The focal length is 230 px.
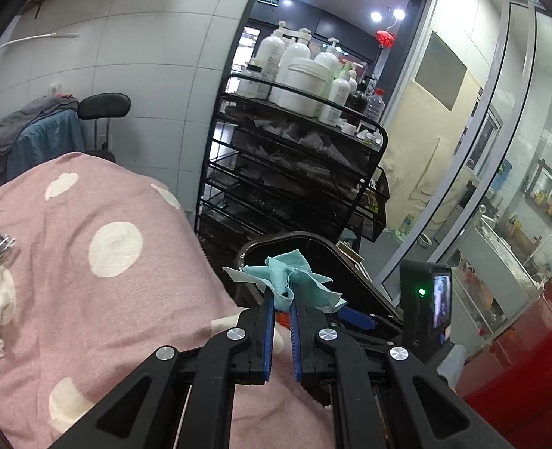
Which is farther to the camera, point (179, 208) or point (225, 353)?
point (179, 208)

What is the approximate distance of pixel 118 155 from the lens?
104.9cm

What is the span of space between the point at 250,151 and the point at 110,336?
0.583 m

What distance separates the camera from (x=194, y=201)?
4.531 ft

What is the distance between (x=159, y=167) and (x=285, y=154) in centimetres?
91.2

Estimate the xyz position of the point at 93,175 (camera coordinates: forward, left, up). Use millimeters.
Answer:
(265, 282, 79)

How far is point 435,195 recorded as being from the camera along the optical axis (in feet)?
3.043

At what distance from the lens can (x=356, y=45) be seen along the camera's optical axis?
10.737 ft

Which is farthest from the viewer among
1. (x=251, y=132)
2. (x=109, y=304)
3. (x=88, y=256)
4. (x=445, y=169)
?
(x=445, y=169)

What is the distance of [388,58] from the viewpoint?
1.093 metres

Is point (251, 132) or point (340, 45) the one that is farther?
point (340, 45)

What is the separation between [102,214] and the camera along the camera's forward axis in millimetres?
219

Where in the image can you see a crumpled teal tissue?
(290, 280)

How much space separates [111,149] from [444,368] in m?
1.496

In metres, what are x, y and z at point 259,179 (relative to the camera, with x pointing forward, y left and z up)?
(0.685, 0.051, 0.136)

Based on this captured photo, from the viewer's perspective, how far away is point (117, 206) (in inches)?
9.38

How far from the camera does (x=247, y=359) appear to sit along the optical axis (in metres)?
0.067

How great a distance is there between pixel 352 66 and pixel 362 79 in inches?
2.07
